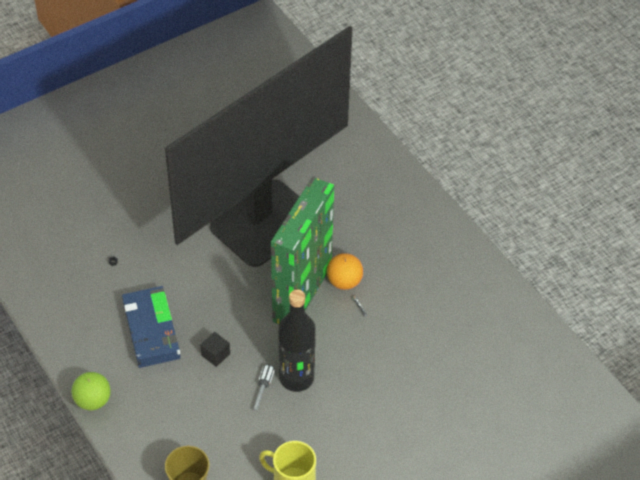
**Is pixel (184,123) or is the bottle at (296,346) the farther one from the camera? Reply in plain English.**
Pixel (184,123), I'd say.

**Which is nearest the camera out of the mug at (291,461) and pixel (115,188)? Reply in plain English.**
The mug at (291,461).

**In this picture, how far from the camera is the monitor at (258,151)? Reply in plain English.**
3.09 metres, roughly.

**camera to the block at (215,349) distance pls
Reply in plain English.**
3.05 metres or so.

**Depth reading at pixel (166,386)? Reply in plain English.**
The camera is 3.05 metres from pixel (166,386).

